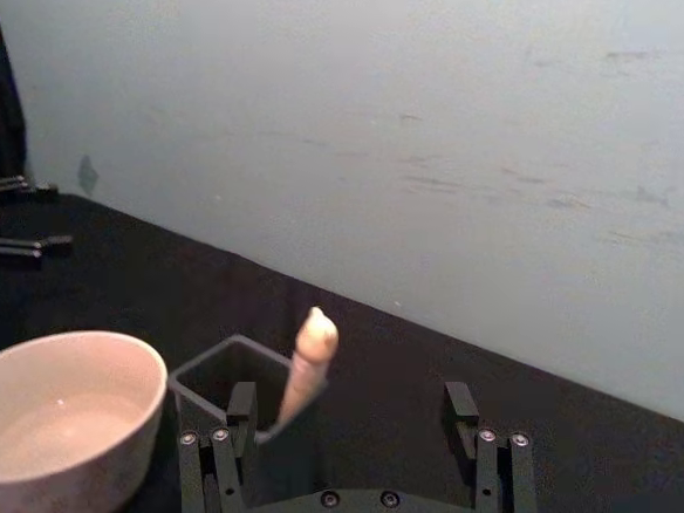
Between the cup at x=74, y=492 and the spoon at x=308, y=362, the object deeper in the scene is the cup.
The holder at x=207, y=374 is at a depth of 9 inches.
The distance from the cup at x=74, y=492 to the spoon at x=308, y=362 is 6 inches.
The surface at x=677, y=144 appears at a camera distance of 14 inches.
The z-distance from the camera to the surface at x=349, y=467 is 13 inches.
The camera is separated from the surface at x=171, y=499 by 12 inches.
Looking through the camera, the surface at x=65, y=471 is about 9 inches away.
